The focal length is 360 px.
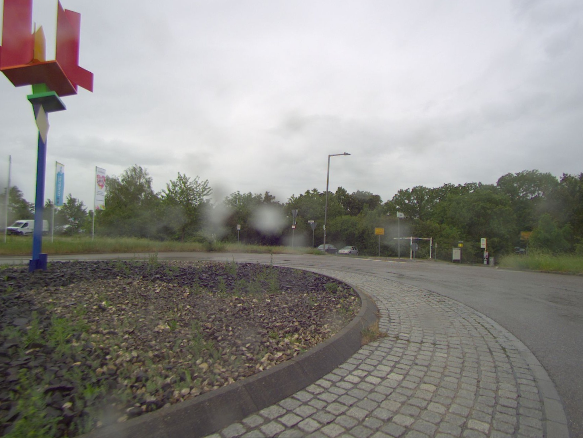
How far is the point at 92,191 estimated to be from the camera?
113ft

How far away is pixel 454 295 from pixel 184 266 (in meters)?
6.89

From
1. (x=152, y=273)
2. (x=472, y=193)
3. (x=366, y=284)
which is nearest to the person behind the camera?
(x=152, y=273)

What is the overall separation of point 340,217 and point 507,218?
134 ft

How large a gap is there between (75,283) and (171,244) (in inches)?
788

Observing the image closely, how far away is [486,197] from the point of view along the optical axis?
73003mm

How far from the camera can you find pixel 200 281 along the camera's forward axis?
767 centimetres

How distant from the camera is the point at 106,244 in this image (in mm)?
24709

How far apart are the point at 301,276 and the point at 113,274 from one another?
445cm

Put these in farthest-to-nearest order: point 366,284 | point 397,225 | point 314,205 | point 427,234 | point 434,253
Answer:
1. point 314,205
2. point 397,225
3. point 434,253
4. point 427,234
5. point 366,284

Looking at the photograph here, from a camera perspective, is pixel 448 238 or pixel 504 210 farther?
pixel 504 210

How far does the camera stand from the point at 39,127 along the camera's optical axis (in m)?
8.26

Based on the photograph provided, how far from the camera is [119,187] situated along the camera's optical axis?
54471 mm

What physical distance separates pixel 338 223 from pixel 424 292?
48.4m

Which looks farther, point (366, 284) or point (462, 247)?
point (462, 247)

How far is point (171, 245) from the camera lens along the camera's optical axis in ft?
85.0

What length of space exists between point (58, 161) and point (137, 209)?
57.1ft

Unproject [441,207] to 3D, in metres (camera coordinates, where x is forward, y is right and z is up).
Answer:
(75.63, 30.65, 2.16)

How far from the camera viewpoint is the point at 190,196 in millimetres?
35164

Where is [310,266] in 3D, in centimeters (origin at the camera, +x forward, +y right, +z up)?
(1347, 70, -172)

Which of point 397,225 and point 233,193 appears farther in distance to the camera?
point 233,193

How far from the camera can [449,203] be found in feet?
232

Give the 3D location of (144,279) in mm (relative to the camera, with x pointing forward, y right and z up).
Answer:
(7442, -3128, -1228)
